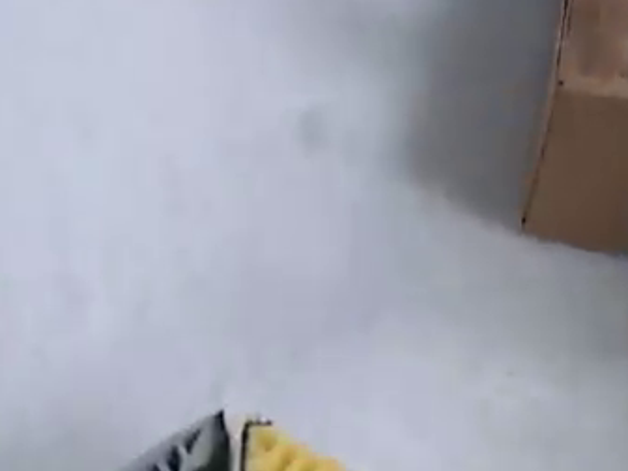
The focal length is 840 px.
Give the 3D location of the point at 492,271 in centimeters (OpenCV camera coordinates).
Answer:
(4.2, 0.9, 20.0)

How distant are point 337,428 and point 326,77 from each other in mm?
103

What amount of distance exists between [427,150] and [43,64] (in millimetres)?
118

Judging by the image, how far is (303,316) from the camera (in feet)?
0.652

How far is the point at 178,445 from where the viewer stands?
123 mm

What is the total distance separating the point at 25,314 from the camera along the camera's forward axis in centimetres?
20.6

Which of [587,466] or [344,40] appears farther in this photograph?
[344,40]

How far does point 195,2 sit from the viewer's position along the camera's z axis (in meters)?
0.260

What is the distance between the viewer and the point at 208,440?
0.127 meters

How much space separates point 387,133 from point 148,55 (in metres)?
0.077

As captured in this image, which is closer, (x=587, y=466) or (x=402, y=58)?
(x=587, y=466)

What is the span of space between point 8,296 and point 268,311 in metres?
0.067

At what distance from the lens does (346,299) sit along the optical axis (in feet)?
0.656

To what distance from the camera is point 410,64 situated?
0.780 feet

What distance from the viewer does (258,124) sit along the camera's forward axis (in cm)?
23.2

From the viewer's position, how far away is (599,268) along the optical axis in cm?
19.8

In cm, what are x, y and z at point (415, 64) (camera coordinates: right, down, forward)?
(2.8, -4.7, 23.8)

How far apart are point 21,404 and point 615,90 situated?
0.475 ft

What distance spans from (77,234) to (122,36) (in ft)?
0.231

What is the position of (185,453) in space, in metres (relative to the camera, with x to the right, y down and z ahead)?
(-0.019, 0.032, 0.121)
